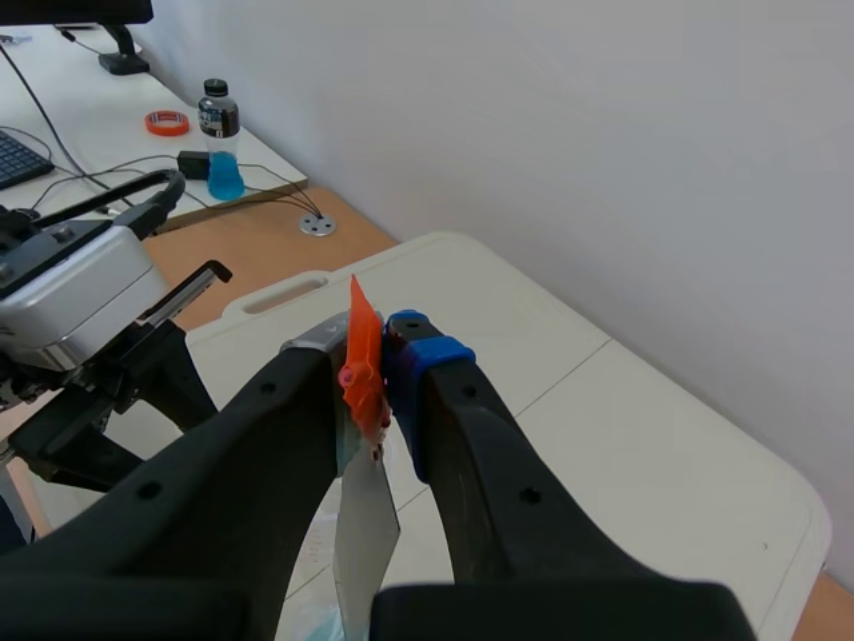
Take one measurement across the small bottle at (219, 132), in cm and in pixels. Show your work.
Physical size ≈ 22.6 cm
Edges: (216, 78), (224, 200)
Size in pixels = sqrt((224 - 216)^2 + (200 - 78)^2) = 122 px
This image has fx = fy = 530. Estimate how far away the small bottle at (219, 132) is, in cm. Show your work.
Depth = focal length * physical size / size in pixels = 530 * 22.6 / 122 = 98.2 cm
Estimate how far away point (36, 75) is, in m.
1.248
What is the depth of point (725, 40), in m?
0.524
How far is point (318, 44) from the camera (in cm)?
96.3
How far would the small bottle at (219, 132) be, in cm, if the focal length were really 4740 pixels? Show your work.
Depth = focal length * physical size / size in pixels = 4740 * 22.6 / 122 = 878.1 cm
